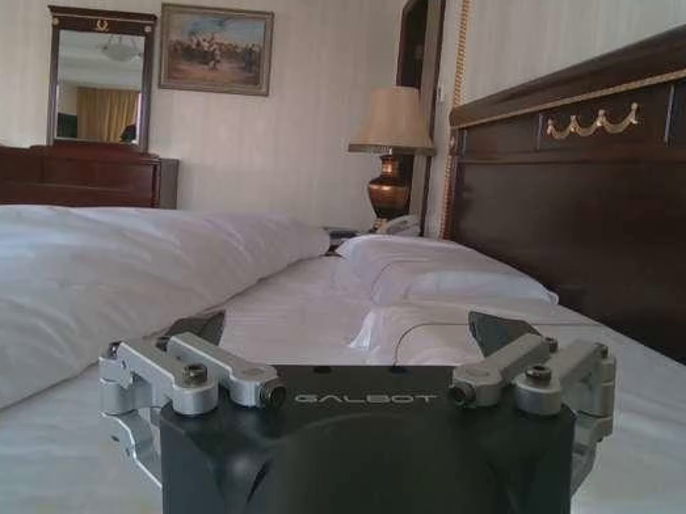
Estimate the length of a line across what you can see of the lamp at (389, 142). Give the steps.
True size ~ 57.3 cm
Opposite edges: (375, 91), (406, 203)
Size in the image = sqrt((406 - 375)**2 + (203 - 91)**2) = 116 px
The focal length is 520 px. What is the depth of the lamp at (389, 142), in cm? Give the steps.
Distance from the camera = focal length * true size / size in the image = 520 * 57.3 / 116 = 256.9 cm
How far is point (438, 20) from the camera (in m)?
2.65
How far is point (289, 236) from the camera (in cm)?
152.6
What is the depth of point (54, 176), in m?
3.27
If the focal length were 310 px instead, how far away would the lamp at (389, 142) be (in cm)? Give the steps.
Distance from the camera = focal length * true size / size in the image = 310 * 57.3 / 116 = 153.1 cm
